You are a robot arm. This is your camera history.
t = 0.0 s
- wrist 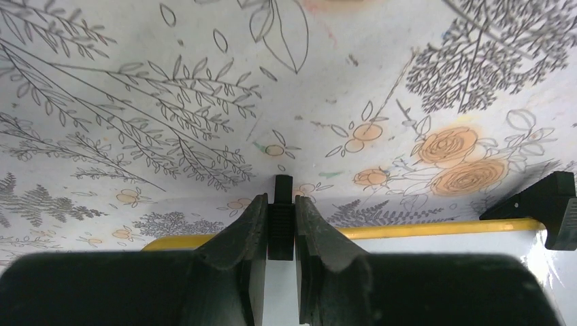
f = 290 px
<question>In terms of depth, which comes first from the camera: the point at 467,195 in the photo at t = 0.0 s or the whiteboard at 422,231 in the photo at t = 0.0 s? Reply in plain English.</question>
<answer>Depth-wise, of the point at 467,195 in the photo at t = 0.0 s and the whiteboard at 422,231 in the photo at t = 0.0 s, the nearer is the whiteboard at 422,231 in the photo at t = 0.0 s.</answer>
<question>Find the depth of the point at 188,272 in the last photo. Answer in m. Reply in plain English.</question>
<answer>The camera is separated from the point at 188,272 in the last photo by 0.039 meters.</answer>
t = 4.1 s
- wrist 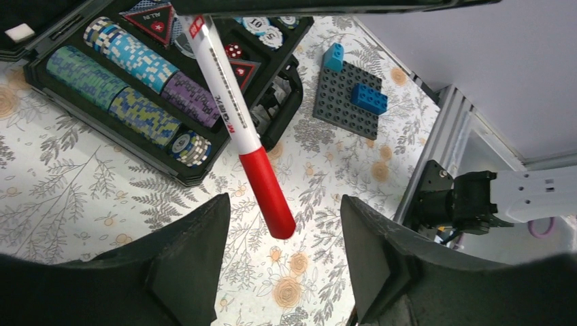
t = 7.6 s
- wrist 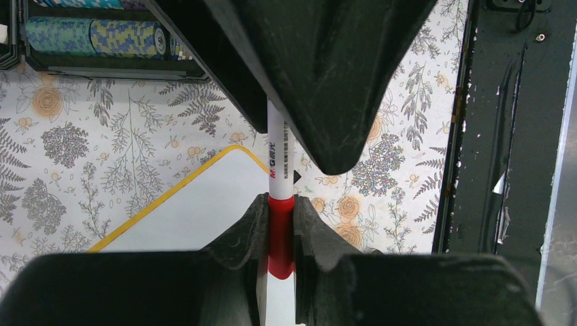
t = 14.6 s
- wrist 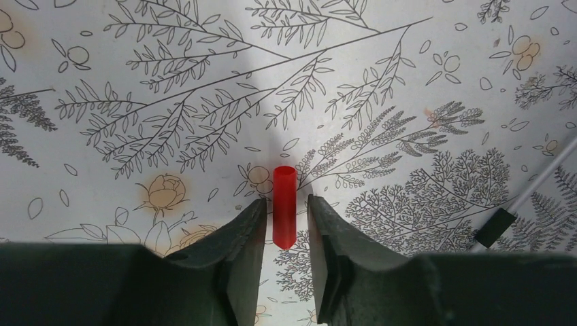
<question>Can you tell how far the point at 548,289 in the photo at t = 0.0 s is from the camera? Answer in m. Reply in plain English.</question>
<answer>The distance between the camera and the point at 548,289 in the photo at t = 0.0 s comes out to 0.159 meters.</answer>
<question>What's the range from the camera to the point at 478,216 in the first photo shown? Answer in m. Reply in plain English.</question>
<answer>The range from the camera to the point at 478,216 in the first photo shown is 0.211 meters.</answer>
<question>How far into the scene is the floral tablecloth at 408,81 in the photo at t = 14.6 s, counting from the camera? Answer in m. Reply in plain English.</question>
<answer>The camera is separated from the floral tablecloth at 408,81 in the photo at t = 14.6 s by 0.137 meters.</answer>
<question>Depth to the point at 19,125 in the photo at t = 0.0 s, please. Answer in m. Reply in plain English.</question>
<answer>From the look of it, the point at 19,125 in the photo at t = 0.0 s is 0.113 meters from the camera.</answer>
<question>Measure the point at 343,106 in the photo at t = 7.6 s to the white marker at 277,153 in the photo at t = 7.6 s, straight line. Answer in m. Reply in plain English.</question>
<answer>Taking depth into account, the point at 343,106 in the photo at t = 7.6 s and the white marker at 277,153 in the photo at t = 7.6 s are 0.044 meters apart.</answer>
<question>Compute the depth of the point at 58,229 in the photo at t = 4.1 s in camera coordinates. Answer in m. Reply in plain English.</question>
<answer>The image puts the point at 58,229 in the photo at t = 4.1 s at a depth of 0.315 meters.</answer>
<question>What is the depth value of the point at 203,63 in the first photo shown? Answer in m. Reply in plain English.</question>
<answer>The point at 203,63 in the first photo shown lies at roughly 0.095 meters from the camera.</answer>
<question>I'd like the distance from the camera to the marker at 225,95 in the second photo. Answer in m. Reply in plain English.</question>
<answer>The distance between the camera and the marker at 225,95 in the second photo comes out to 0.106 meters.</answer>
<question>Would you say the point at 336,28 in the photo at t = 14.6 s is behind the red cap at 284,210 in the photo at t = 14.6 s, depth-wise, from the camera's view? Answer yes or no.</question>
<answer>No</answer>
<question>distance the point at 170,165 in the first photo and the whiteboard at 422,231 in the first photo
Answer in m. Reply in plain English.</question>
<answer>As the crow flies, the point at 170,165 in the first photo to the whiteboard at 422,231 in the first photo is 0.133 meters.</answer>
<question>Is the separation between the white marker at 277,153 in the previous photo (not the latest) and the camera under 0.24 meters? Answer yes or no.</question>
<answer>Yes</answer>
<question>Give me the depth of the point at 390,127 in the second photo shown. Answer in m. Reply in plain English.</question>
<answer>The image puts the point at 390,127 in the second photo shown at a depth of 0.558 meters.</answer>
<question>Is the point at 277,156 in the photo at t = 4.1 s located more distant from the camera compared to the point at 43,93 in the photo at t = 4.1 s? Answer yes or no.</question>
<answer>Yes</answer>
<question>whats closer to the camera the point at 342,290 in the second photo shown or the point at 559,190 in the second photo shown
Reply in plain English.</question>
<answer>In the depth comparison of the point at 342,290 in the second photo shown and the point at 559,190 in the second photo shown, the closer one is the point at 559,190 in the second photo shown.</answer>
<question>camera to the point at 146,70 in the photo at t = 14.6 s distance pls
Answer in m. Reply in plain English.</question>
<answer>The distance from the camera to the point at 146,70 in the photo at t = 14.6 s is 0.114 meters.</answer>
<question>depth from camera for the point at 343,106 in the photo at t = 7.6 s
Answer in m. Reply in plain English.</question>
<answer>The camera is separated from the point at 343,106 in the photo at t = 7.6 s by 0.072 meters.</answer>
